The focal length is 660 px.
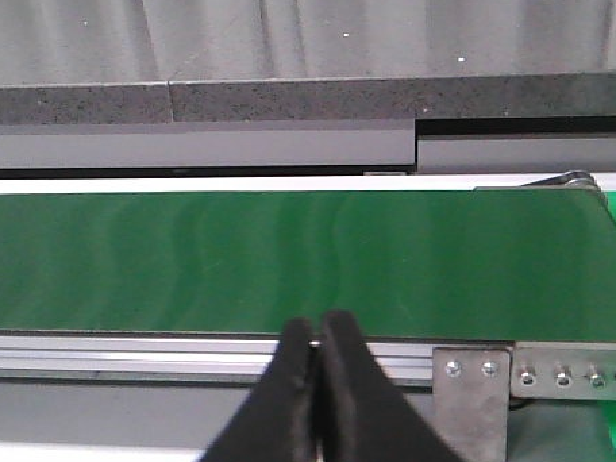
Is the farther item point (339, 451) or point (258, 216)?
point (258, 216)

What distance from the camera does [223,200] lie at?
1.437 ft

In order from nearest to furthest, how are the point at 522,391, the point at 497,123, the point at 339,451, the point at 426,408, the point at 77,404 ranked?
the point at 339,451 → the point at 522,391 → the point at 426,408 → the point at 77,404 → the point at 497,123

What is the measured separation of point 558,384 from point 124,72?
493 millimetres

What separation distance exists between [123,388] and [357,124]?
32.4 cm

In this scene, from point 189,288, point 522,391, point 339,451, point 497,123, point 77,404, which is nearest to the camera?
point 339,451

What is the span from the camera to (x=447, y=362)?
0.304 meters

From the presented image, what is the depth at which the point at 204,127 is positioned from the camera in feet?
2.045

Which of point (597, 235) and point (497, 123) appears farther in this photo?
point (497, 123)

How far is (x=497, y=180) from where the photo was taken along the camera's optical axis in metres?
0.598

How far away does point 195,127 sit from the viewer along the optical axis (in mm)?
624

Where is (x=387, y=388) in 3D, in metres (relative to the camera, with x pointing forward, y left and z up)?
(0.089, -0.010, -0.020)

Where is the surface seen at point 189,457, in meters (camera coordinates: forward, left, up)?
(0.349, 0.060, -0.114)

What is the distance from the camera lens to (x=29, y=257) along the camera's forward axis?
390 mm

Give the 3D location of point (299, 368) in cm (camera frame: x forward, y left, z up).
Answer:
(9.4, 0.1, -1.9)

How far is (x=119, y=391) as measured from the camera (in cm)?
39.3

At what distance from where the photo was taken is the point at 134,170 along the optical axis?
25.91 inches

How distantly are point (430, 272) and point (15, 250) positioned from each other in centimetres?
24.2

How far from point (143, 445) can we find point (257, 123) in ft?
1.118

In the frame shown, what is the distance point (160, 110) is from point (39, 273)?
0.268 metres

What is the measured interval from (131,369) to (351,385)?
0.262m

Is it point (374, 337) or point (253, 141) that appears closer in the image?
point (374, 337)

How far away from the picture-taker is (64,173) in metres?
0.667
